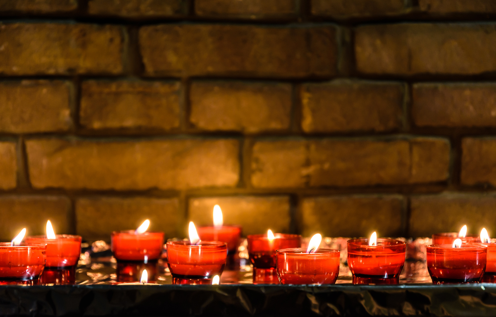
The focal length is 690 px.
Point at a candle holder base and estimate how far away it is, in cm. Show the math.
Pixel: (375, 280)
Edges: (353, 280), (399, 281)
Size in pixels = √((399 − 353)² + (281 − 280)²) = 46 px
Actual size ≈ 3.9 cm
Distance from the camera = focal length × actual size ÷ size in pixels = 690 × 3.9 ÷ 46 = 58.5 cm
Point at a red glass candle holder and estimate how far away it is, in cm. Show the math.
Pixel: (307, 266)
Edges: (276, 266), (338, 266)
Size in pixels = 338 − 276 = 62 px
Actual size ≈ 4.9 cm
Distance from the camera = focal length × actual size ÷ size in pixels = 690 × 4.9 ÷ 62 = 54.5 cm
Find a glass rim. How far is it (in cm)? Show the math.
Pixel: (304, 252)
Edges: (276, 251), (340, 252)
Size in pixels = √((340 − 276)² + (252 − 251)²) = 64 px
Actual size ≈ 5.2 cm
Distance from the camera = focal length × actual size ÷ size in pixels = 690 × 5.2 ÷ 64 = 56.1 cm
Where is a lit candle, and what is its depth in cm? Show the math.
Pixel: (58, 256)
Edges: (49, 220), (64, 283)
Size in pixels = √((64 − 49)² + (283 − 220)²) = 65 px
Actual size ≈ 6.0 cm
Distance from the camera = focal length × actual size ÷ size in pixels = 690 × 6.0 ÷ 65 = 63.7 cm
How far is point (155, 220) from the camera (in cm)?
86.4
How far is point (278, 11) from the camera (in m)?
0.85
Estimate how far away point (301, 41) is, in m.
0.86
